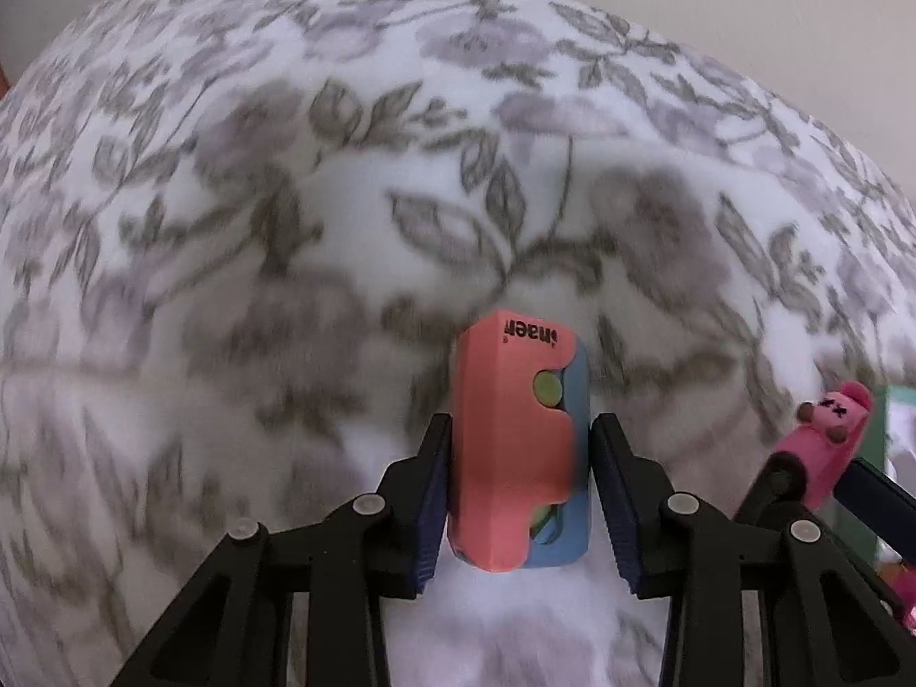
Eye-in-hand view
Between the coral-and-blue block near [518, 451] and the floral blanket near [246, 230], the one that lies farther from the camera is the floral blanket.
